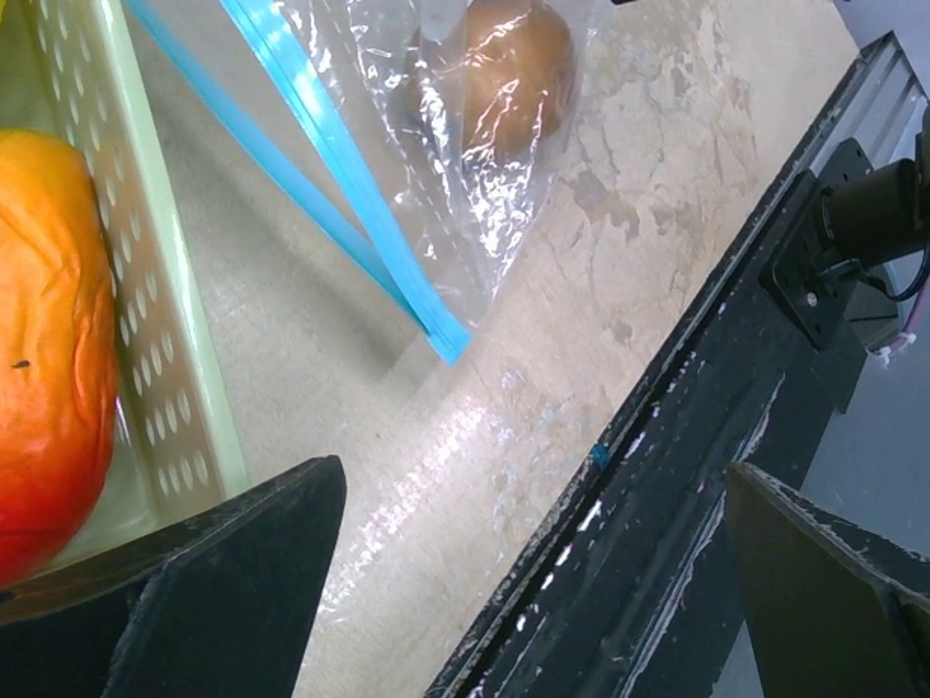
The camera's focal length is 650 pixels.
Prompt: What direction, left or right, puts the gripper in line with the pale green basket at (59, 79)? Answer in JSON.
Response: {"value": "left"}

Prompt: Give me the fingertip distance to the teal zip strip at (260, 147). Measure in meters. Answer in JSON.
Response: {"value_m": 0.174}

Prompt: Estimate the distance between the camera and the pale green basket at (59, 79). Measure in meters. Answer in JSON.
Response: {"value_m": 0.182}

